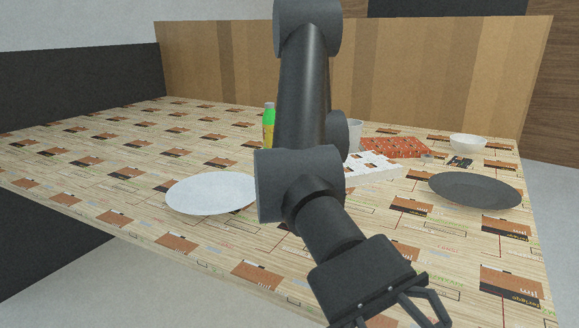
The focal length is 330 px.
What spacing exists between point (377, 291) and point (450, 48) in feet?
3.515

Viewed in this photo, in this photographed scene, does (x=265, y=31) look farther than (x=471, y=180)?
Yes

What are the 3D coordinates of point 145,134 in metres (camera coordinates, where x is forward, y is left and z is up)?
(1.218, 0.525, 0.106)

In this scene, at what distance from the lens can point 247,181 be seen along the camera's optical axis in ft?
2.681

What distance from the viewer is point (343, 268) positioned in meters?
0.348

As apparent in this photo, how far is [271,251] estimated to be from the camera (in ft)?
1.932

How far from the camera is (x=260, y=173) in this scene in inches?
16.95

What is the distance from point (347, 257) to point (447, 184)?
0.566m

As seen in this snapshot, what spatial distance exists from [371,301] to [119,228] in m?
0.541

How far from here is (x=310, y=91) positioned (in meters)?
0.519

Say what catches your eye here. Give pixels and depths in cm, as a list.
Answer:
- plate (212, 193): 78.7 cm
- bowl (468, 139): 106.2 cm
- bottle (268, 124): 100.7 cm
- book (369, 169): 84.6 cm

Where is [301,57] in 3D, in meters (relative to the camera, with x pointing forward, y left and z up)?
(0.550, -0.020, 0.175)

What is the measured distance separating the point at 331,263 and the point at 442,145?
876 mm

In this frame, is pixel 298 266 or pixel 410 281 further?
pixel 298 266

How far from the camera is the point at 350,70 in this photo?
4.361ft

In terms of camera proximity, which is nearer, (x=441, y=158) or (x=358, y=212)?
(x=358, y=212)

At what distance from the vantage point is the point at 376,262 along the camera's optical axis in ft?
1.124

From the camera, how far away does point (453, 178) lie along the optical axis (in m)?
0.834
